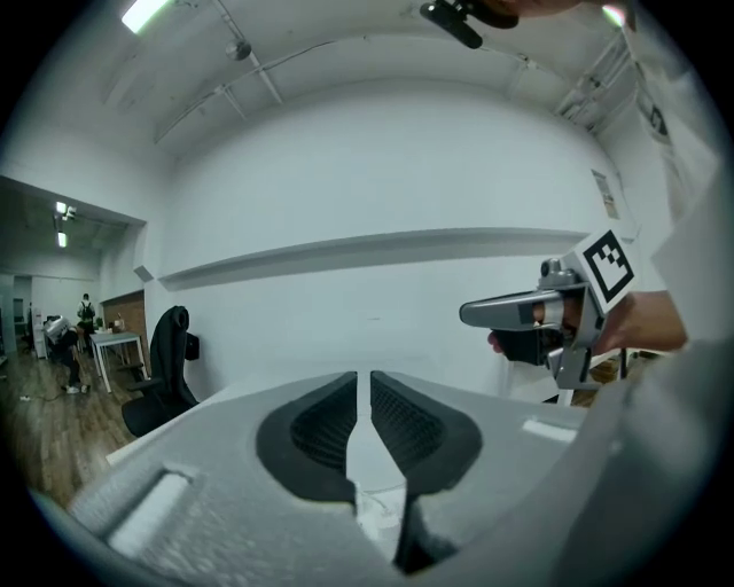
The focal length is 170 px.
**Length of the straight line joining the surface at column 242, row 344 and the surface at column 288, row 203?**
Around 120.3 cm

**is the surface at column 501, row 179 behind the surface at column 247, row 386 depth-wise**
Yes

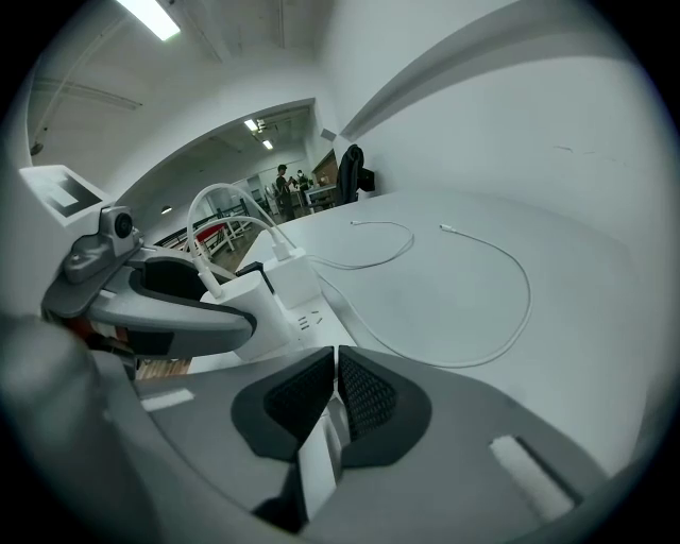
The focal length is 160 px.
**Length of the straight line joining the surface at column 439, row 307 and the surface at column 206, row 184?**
Around 718.3 cm

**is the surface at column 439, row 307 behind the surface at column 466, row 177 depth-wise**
No

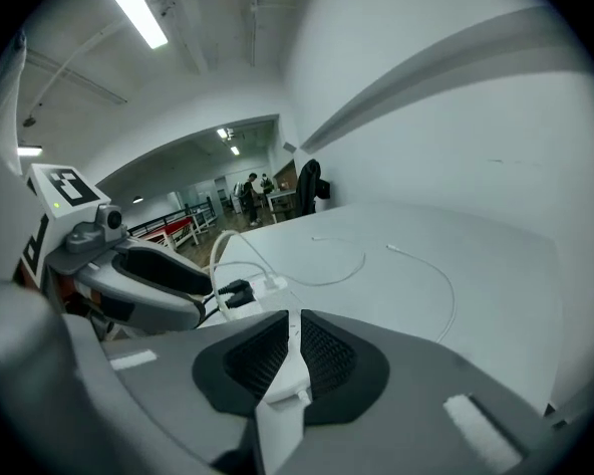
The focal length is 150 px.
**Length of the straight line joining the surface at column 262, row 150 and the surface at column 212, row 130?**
Around 365.1 cm

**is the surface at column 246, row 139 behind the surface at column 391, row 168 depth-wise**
Yes

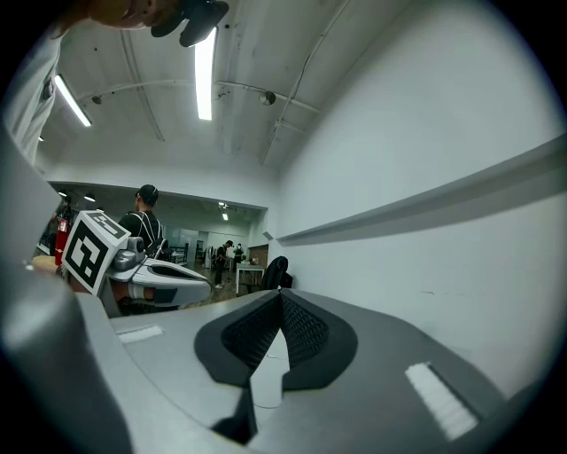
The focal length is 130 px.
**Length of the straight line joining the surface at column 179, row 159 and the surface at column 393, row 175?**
Around 366.0 cm

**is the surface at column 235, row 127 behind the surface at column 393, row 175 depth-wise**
Yes

